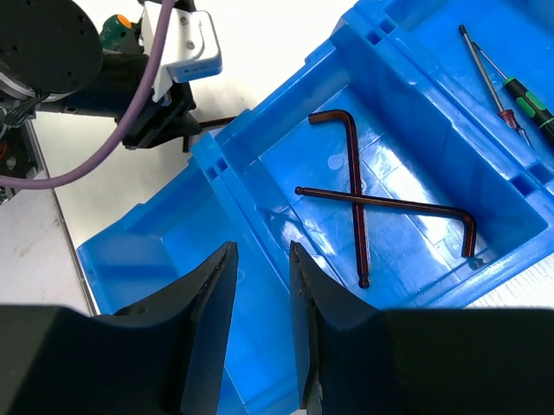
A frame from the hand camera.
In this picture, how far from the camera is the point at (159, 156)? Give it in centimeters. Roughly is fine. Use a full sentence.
The distance between the lens and the point at (159, 156) is 43 cm.
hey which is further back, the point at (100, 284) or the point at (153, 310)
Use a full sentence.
Of the pair the point at (100, 284) and the point at (153, 310), the one farther out is the point at (100, 284).
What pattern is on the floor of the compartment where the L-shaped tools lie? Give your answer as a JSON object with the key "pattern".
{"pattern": "grid of lines"}
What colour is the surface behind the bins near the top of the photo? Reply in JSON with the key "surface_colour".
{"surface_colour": "off-white"}
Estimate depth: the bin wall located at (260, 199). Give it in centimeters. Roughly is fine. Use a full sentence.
The bin wall located at (260, 199) sits 26 cm from the camera.
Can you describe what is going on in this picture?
A dark robot gripper reaches in from the bottom edge over blue plastic bins, one of which holds two L-shaped hex keys lying across each other. Another bin at the upper right holds screwdrivers. At the upper left, a black mechanical arm with a purple cable extends over a pale surface.
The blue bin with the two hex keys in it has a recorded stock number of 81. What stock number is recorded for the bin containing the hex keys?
Stock number 81
